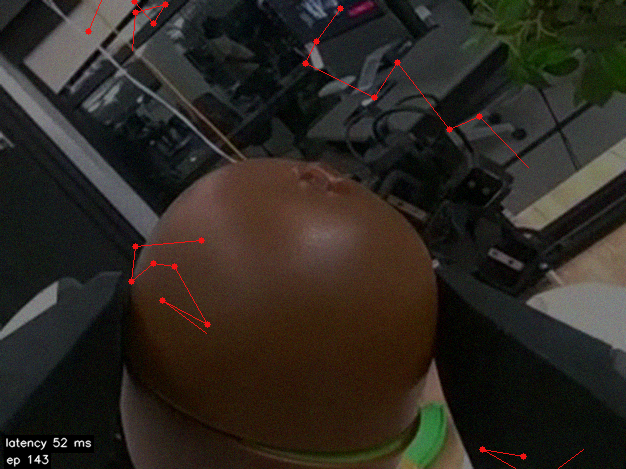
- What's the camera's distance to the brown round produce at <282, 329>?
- Maybe 3.6 inches.
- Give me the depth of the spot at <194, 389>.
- 3.7 inches from the camera.
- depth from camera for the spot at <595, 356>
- I'd say 3.1 inches.
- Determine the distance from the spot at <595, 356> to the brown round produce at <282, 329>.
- My estimate is 1.5 inches.
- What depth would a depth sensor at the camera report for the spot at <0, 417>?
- Somewhere near 2.3 inches.
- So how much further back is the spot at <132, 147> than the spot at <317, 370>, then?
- Around 138.5 inches deeper.
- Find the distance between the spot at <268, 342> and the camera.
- I'd estimate 3.6 inches.
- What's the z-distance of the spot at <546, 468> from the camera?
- Its depth is about 3.1 inches.
